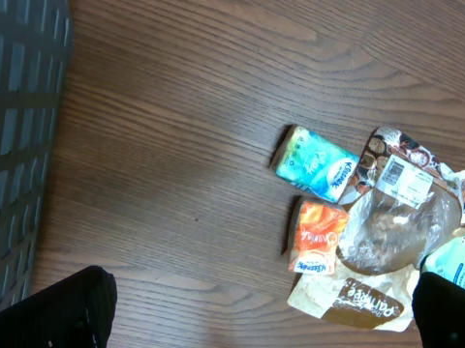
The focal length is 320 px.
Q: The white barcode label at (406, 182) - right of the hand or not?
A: Yes
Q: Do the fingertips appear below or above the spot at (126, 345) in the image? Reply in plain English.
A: The fingertips appear above the spot at (126, 345) in the image.
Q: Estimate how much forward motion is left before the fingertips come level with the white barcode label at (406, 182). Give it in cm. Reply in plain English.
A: Roughly 21.7 centimetres.
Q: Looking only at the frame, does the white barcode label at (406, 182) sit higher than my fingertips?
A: Yes.
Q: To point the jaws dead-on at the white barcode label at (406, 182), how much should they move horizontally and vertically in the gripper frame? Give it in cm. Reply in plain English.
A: It's 14.9 centimetres to the right and 7.7 centimetres down in the gripper's frame.
